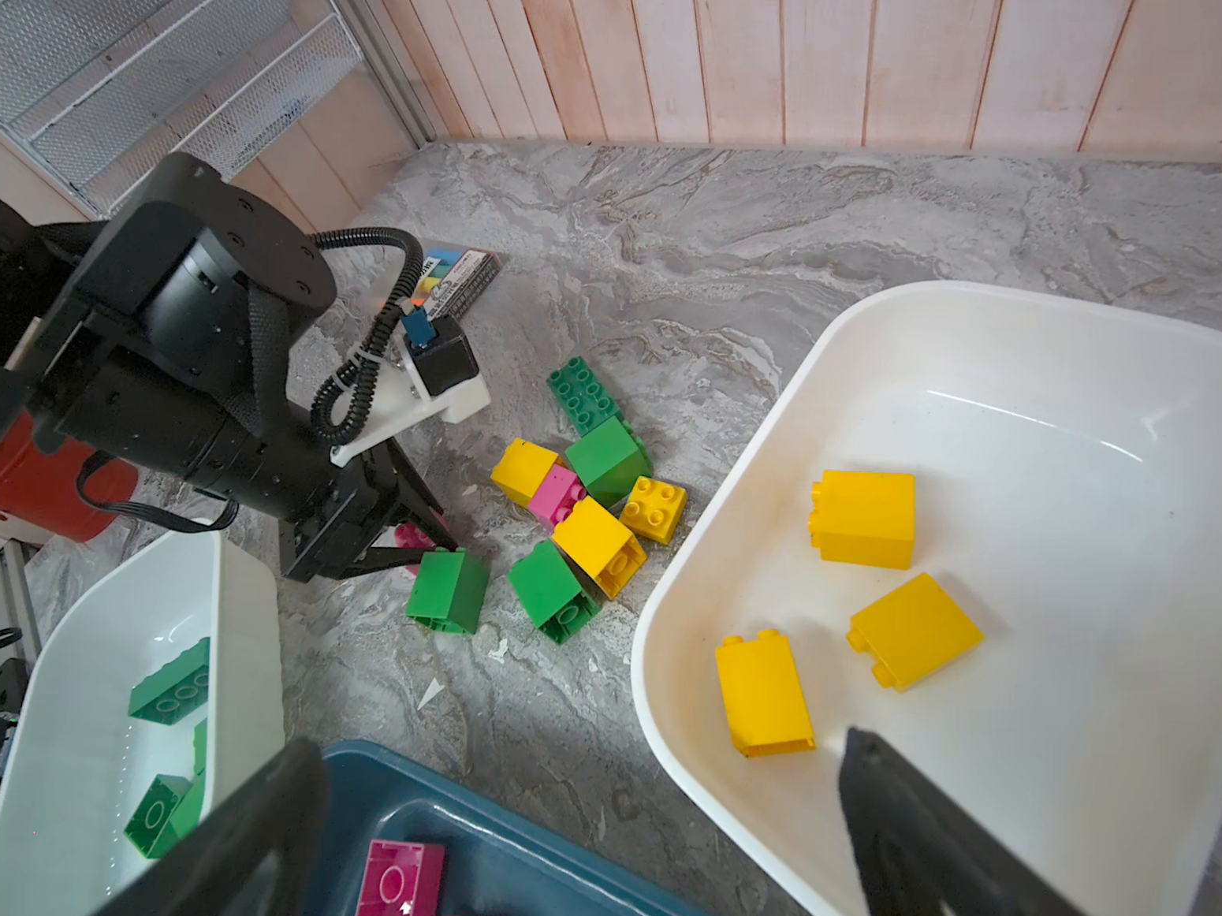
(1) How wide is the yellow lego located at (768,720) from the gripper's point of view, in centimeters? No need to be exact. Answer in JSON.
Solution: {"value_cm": 3}
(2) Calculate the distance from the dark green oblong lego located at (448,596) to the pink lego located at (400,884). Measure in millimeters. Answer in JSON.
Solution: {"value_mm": 129}
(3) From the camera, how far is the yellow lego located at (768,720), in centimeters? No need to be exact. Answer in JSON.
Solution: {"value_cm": 22}
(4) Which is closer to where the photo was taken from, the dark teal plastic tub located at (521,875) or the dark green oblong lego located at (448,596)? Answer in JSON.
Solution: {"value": "dark teal plastic tub"}
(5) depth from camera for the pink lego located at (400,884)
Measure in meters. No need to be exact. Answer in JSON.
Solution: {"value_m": 0.25}
